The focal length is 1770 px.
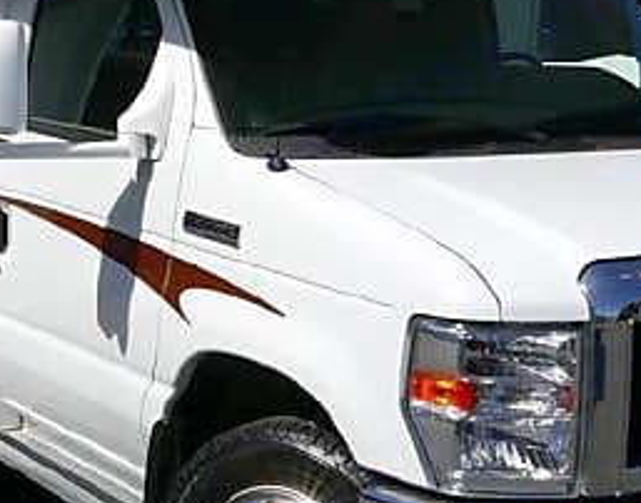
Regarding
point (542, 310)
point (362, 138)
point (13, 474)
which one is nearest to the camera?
point (542, 310)

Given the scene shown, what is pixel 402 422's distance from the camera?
3.95 meters

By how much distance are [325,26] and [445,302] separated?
4.32 ft

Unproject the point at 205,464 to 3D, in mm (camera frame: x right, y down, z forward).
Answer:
(-295, 547, 4581)

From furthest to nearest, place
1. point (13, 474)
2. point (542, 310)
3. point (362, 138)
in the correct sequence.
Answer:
point (13, 474) → point (362, 138) → point (542, 310)

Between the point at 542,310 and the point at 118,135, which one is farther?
the point at 118,135

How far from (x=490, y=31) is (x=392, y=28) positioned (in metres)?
0.33

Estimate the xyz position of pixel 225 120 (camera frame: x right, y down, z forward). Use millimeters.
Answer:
(-248, -343, 4612)

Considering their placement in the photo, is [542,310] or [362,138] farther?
[362,138]

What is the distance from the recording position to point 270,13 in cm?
487

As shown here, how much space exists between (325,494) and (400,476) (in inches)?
12.3

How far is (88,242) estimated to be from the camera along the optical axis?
5.03 metres

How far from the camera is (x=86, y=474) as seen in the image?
5244 millimetres

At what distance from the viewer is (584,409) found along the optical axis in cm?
385

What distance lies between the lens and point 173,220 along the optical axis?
4.67 meters

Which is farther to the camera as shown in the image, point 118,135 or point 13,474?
point 13,474

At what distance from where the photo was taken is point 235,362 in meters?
4.57

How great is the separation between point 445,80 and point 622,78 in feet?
2.22

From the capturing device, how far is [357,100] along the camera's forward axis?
4784mm

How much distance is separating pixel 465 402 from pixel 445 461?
5.8 inches

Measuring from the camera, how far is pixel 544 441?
12.7ft

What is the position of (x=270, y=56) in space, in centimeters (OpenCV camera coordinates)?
(-14, -53, 480)

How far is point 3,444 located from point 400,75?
1.81 meters
